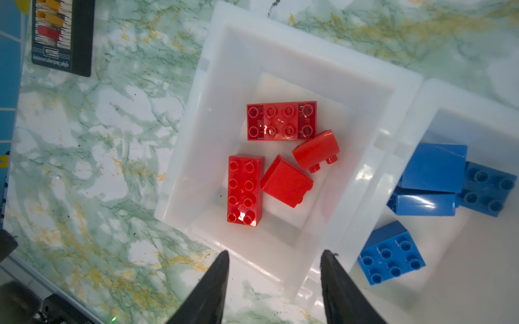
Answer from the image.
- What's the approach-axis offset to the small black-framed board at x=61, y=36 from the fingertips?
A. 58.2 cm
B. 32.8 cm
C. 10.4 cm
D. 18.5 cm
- D. 18.5 cm
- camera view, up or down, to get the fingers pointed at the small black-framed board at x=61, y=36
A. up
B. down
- A. up
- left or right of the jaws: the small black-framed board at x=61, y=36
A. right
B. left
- B. left
